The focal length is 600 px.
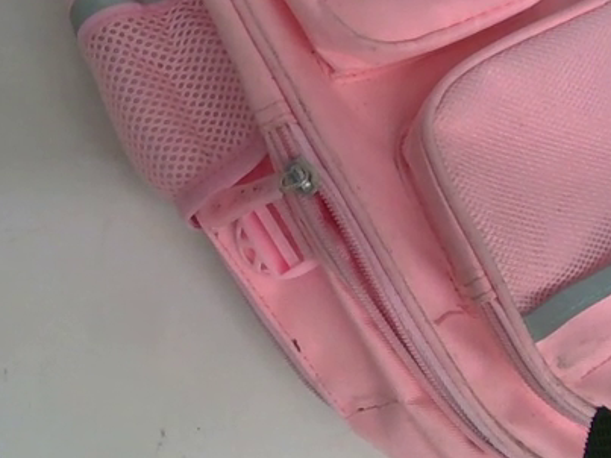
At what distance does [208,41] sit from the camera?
21.8cm

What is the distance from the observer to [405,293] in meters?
0.20

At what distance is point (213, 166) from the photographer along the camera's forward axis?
218mm

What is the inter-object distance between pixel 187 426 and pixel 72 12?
17.0cm

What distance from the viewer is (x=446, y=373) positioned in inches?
8.01

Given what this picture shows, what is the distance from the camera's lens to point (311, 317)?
223 millimetres

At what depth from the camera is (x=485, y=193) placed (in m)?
0.20

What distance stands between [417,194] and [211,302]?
103 mm

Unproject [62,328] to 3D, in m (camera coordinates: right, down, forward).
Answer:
(-0.099, 0.041, 0.239)

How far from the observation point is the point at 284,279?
0.732 feet

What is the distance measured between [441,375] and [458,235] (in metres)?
0.05

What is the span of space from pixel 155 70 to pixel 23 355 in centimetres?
12.5

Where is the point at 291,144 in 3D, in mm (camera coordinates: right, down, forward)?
(-5, -28, 201)

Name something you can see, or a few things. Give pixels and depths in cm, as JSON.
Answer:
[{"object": "backpack", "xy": [507, 161], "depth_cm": 21.1}]

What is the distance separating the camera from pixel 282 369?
0.26 metres
